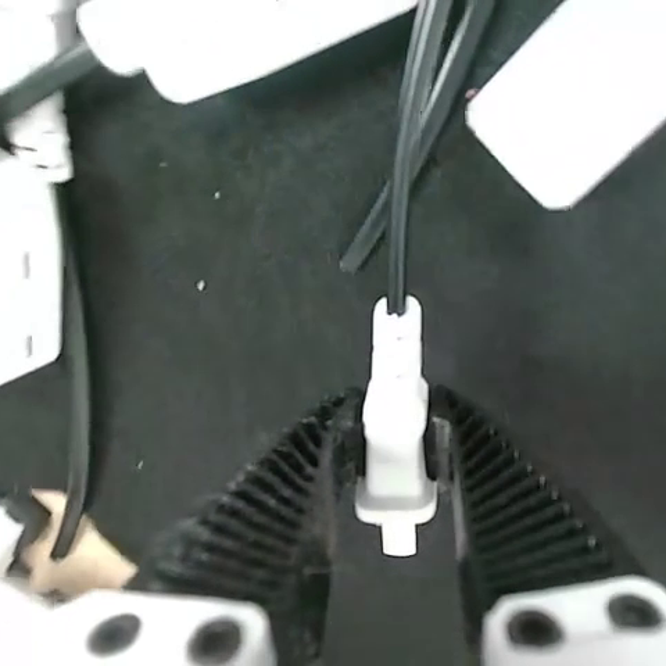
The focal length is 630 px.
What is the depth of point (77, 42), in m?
0.113
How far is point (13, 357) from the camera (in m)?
0.134
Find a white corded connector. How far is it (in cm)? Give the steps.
Location: (396, 498)
Edge pixels: (396, 315), (396, 555)
Size in the image = 555 - 315 = 240 px
Actual size ≈ 4.8 cm
Distance = focal length · actual size / size in the image = 630 · 4.8 / 240 = 12.6 cm
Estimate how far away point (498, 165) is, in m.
0.128
